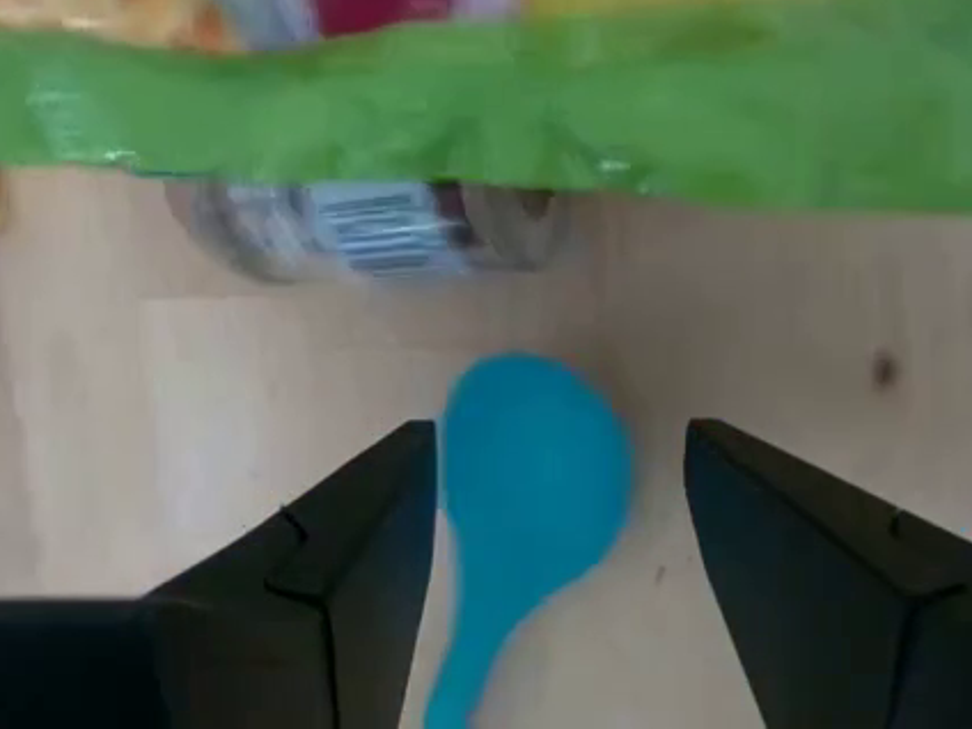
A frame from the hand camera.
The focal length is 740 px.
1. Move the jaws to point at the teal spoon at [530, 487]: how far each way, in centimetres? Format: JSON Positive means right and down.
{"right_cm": -0.2, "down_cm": 2.2}
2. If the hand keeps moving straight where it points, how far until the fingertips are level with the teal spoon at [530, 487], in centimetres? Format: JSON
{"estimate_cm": 2.4}
